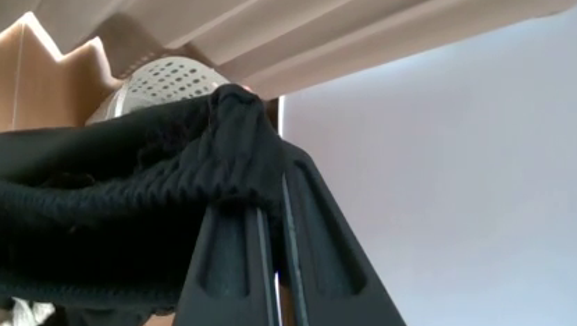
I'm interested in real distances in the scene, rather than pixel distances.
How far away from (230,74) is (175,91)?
0.153m

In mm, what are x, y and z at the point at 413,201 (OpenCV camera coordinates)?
(345, 108, 1304)

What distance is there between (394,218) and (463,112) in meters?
0.341

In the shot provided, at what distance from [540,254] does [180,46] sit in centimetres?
98.0

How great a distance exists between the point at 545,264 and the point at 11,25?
1424 mm

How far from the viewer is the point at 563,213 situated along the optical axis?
1105mm

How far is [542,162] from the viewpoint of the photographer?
1135mm

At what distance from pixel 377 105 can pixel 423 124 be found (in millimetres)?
155

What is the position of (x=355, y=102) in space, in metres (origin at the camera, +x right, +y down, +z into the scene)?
(0.204, -0.188, 1.449)

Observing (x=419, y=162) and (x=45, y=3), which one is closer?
(x=45, y=3)

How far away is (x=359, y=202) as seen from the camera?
1.398 metres

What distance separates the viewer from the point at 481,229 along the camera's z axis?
119.9 cm

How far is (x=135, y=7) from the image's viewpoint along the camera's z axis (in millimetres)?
917

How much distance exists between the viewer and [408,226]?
4.275 ft

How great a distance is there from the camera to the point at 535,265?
112.4cm

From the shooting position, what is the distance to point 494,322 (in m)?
1.156

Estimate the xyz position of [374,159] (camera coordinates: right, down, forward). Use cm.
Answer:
(25.3, -0.9, 138.7)

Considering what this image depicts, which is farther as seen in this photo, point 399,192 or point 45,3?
point 399,192

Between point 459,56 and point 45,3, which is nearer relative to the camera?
point 45,3

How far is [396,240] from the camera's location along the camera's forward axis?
131.6cm

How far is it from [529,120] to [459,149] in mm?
171
